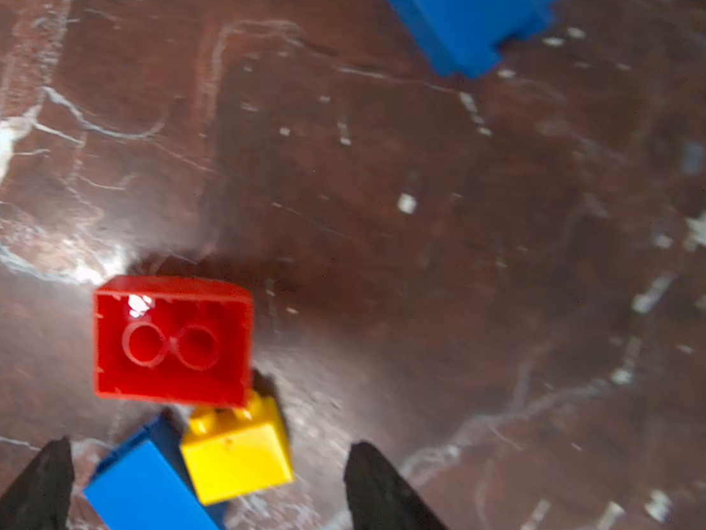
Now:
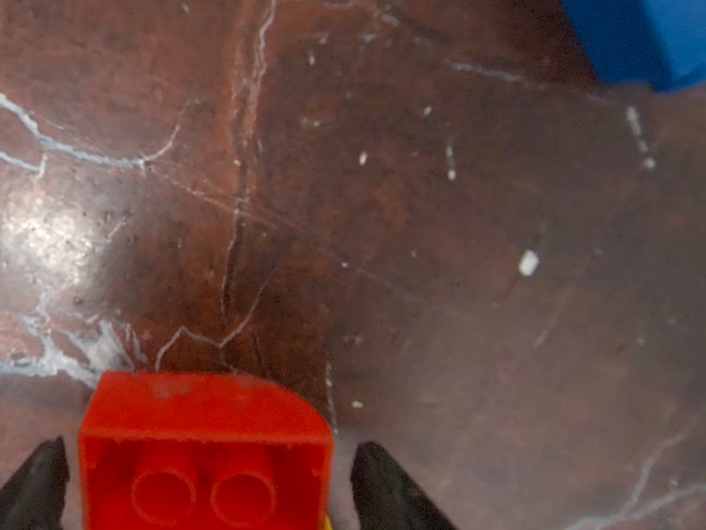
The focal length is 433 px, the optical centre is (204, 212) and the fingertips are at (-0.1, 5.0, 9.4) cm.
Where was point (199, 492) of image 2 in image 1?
[168, 341]
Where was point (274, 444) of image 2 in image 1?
[212, 302]
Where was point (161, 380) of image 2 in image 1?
[152, 281]
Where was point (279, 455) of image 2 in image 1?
[218, 312]
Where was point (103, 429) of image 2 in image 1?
[107, 291]
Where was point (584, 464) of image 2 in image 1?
[472, 367]
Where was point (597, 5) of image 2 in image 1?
[417, 26]
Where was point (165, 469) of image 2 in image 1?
[146, 323]
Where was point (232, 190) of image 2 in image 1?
[200, 153]
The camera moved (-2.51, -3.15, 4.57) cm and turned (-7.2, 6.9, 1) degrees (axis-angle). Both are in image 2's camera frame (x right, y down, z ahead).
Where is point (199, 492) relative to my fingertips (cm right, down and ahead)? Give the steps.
Same point in image 1: (168, 341)
Lens distortion: small
Corrected for the turn = (168, 341) rotated by (7.2, -6.9, -1) degrees = (118, 286)
Shift in y = 286 - 492 = -206 px
Pixels from centre = 286 - 212 = 74 px
Depth = (focal length * move down - pixels from centre * move ahead) / shift = (433 * (-3.15) - 74 * 4.57) / (-206) = (-1363.95 - 338.18) / (-206) = -1702.13 / (-206) = 8.3 cm
Right of the camera ~ -0.1 cm
Down from the camera ~ 5.0 cm
From the fingertips = (right, down, depth) - fingertips = (-0.1, 5.0, 8.3) - (-0.1, 5.0, 9.4) = (0.0, 0.0, -1.1) cm
Between the fingers? yes
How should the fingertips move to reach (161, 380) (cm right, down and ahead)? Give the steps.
Same point in image 1: (152, 281)
Lens distortion: small
Corrected for the turn = (152, 281) rotated by (7.2, -6.9, -1) degrees = (100, 228)
Shift in y = 228 - 380 = -152 px
Pixels from centre = 228 - 212 = 16 px
Depth = (focal length * move down - pixels from centre * move ahead) / shift = (433 * (-3.15) - 16 * 4.57) / (-152) = (-1363.95 - 73.12) / (-152) = -1437.07 / (-152) = 9.5 cm
Right of the camera ~ -0.9 cm
Down from the camera ~ 3.4 cm
From the fingertips = (right, down, depth) - fingertips = (-0.9, 3.4, 9.5) - (-0.1, 5.0, 9.4) = (-0.8, -1.6, 0.1) cm
Between the fingers? maybe
